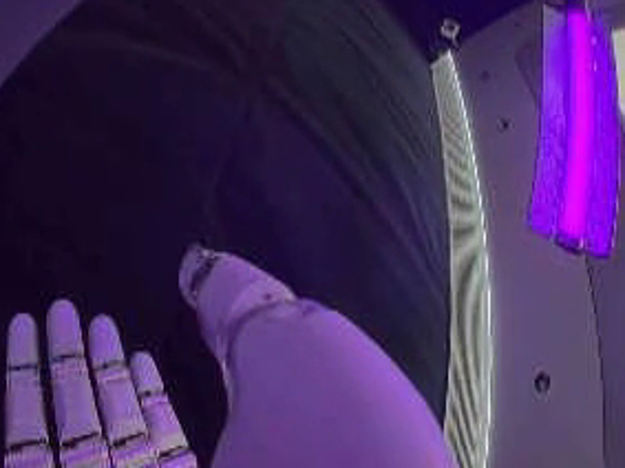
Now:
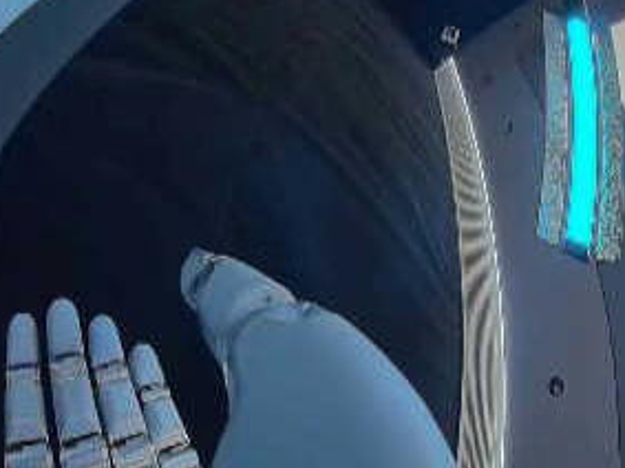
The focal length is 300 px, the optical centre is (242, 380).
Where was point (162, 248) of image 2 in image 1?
[149, 230]
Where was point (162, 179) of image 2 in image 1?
[151, 160]
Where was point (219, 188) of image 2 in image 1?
[209, 171]
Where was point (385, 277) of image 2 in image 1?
[375, 268]
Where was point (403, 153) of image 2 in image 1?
[397, 146]
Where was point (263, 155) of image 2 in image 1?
[256, 140]
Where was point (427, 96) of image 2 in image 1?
[423, 89]
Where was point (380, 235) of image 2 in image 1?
[372, 226]
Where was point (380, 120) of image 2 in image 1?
[376, 111]
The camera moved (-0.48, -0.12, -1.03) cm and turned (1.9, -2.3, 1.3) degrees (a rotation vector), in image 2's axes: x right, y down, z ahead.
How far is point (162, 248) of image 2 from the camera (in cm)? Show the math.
In image 1: (149, 230)
Lens distortion: too large to triangulate
Depth by eye ≈ 60.8 cm
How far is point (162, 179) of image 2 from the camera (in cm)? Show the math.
In image 1: (151, 160)
Lens distortion: too large to triangulate
Depth by eye ≈ 61.7 cm
